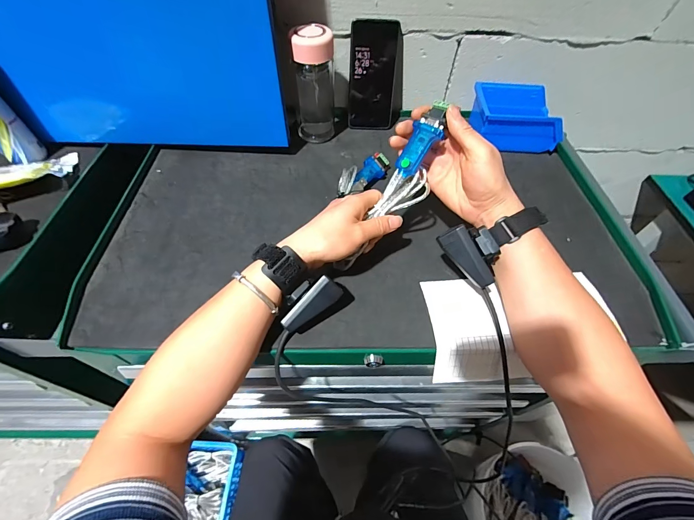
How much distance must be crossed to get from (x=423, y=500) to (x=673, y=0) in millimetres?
930

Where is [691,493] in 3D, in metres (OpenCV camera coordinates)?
(0.227, 0.154, 0.211)

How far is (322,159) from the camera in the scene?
0.54m

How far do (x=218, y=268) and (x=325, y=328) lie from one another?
0.524 feet

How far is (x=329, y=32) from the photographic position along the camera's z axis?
0.46 metres

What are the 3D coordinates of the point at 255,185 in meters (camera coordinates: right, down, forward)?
(-0.142, -0.115, 0.494)

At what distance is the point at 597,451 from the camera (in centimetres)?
27.2

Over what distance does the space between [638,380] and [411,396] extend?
1.111 feet

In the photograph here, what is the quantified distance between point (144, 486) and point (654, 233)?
3.465 feet

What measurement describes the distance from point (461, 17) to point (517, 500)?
103.5 centimetres

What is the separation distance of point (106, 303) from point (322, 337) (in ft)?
0.82

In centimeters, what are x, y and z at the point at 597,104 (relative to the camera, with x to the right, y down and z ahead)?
(56.7, -35.4, 72.6)

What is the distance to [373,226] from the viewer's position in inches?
13.44

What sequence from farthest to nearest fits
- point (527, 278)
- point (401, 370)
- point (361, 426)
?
point (361, 426) → point (401, 370) → point (527, 278)

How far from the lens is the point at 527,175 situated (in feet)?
1.71

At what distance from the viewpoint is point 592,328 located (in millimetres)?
295

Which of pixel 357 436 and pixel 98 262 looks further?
pixel 357 436

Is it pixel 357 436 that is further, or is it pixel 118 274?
pixel 357 436

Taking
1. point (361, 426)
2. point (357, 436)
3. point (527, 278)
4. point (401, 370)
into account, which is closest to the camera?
point (527, 278)

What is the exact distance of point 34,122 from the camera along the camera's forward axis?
503 millimetres

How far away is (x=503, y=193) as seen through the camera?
33.1 cm

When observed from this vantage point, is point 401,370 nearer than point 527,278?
No

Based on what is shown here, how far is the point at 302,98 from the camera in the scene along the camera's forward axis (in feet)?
1.71
